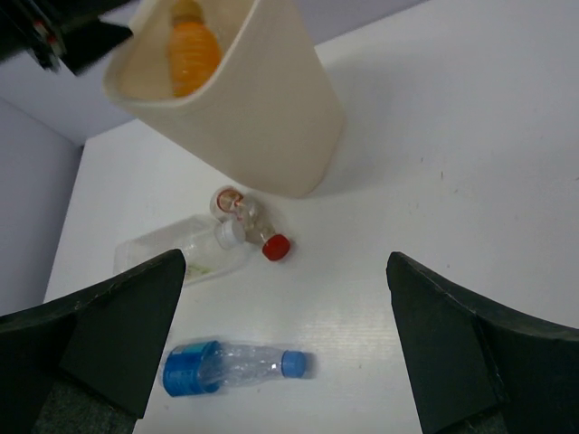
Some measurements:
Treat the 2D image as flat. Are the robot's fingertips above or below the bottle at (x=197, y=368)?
above
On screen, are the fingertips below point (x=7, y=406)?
no
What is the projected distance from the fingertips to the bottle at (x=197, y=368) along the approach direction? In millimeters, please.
about 63 mm
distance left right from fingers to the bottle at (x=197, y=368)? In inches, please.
5.0 in left
